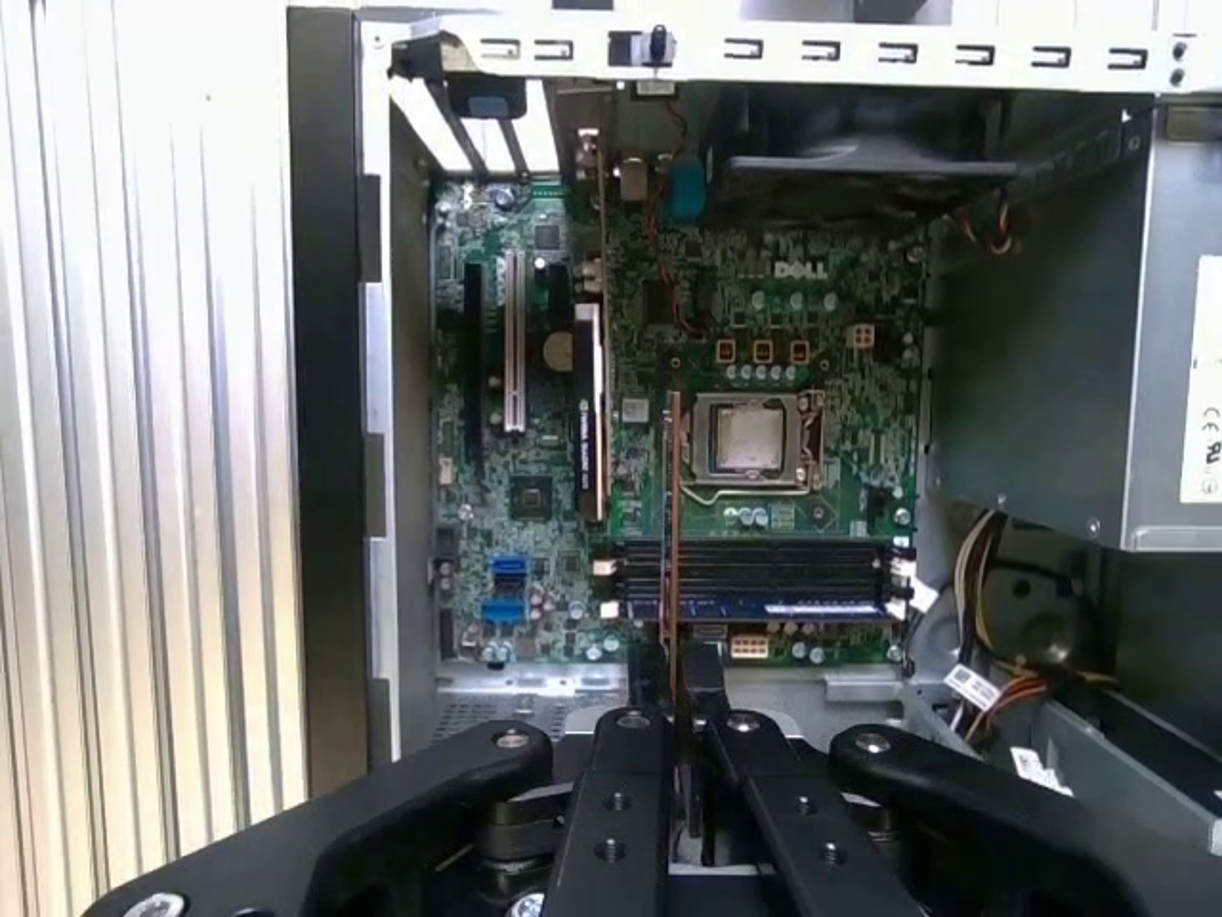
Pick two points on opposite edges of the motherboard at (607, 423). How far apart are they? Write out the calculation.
Physical size: about 24.2 cm
Edge pixels: (436, 423), (915, 423)
Size in pixels = 915 - 436 = 479 px
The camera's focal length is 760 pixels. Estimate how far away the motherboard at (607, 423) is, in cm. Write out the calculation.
Depth = focal length * physical size / size in pixels = 760 * 24.2 / 479 = 38.4 cm
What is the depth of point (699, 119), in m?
0.255
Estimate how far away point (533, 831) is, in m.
0.107
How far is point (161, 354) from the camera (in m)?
0.386
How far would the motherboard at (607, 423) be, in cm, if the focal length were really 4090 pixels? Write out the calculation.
Depth = focal length * physical size / size in pixels = 4090 * 24.2 / 479 = 206.6 cm
